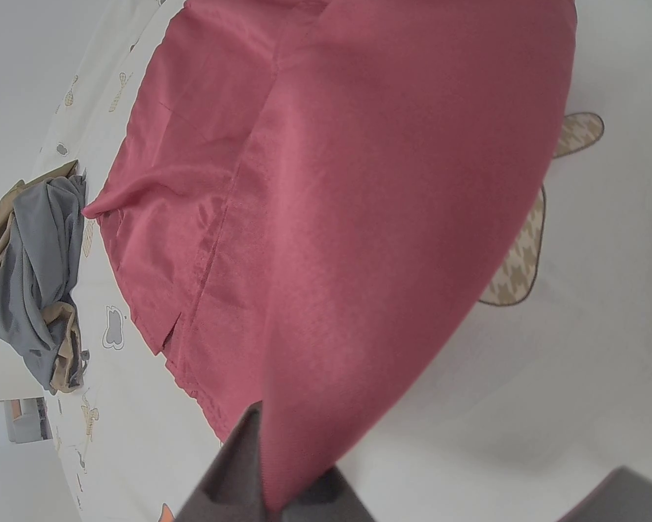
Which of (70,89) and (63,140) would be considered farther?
(63,140)

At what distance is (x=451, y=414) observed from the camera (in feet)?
0.239

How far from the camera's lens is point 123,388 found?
0.160 m

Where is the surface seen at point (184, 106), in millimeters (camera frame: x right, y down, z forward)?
(-93, -110, 143)

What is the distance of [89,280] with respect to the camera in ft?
0.741

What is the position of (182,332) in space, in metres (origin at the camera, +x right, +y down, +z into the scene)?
(-0.075, 0.038, 0.117)

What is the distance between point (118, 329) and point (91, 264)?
12.8 cm

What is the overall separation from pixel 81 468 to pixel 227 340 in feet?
1.657

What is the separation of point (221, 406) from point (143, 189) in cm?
14.8

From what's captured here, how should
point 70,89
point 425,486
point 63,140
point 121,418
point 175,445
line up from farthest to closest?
point 63,140 > point 70,89 > point 121,418 > point 175,445 > point 425,486

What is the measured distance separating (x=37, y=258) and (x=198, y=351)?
343mm

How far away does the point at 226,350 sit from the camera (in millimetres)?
102

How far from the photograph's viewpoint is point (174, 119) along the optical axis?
0.143 metres

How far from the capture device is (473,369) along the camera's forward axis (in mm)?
73

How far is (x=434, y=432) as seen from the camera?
74 millimetres

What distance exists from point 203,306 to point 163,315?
50mm

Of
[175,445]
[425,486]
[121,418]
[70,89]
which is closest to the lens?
[425,486]

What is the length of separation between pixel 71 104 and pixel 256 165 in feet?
2.237

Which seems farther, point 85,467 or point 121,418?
point 85,467

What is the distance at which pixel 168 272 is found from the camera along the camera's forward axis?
13.1 centimetres

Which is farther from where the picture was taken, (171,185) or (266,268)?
(171,185)

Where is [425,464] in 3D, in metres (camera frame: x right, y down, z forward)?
(0.038, 0.068, 0.072)

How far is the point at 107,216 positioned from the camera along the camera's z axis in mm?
171
